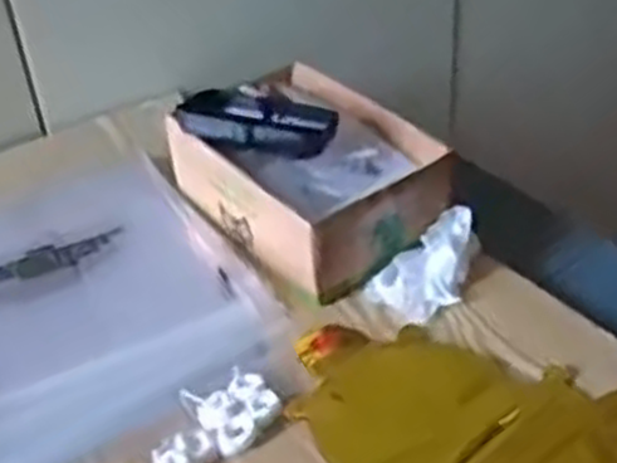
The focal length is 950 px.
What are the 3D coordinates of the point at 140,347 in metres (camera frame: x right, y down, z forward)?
(-0.107, 0.075, 0.624)

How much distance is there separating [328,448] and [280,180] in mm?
202

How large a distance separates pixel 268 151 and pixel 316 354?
0.489 ft

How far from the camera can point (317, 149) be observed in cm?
66.9

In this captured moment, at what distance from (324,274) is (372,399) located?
0.331 ft

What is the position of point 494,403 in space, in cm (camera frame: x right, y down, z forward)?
(11.1, 10.2, 55.4)

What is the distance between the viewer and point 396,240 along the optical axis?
0.651 metres

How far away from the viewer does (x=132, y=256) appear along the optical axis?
0.692 metres

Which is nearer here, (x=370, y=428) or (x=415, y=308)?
(x=370, y=428)

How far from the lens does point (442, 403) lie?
1.831 ft

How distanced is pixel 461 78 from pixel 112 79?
17.05 inches

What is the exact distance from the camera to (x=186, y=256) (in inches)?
26.96

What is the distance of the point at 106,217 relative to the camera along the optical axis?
731 millimetres

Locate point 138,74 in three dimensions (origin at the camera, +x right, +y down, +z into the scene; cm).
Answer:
(-15.8, -14.7, 93.2)

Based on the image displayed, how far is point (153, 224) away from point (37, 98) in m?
0.199

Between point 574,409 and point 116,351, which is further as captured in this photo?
point 116,351

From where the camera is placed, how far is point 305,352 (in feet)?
2.014

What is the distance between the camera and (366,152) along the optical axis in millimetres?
666

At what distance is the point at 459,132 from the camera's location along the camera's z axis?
3.945 ft

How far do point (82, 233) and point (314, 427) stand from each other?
258mm
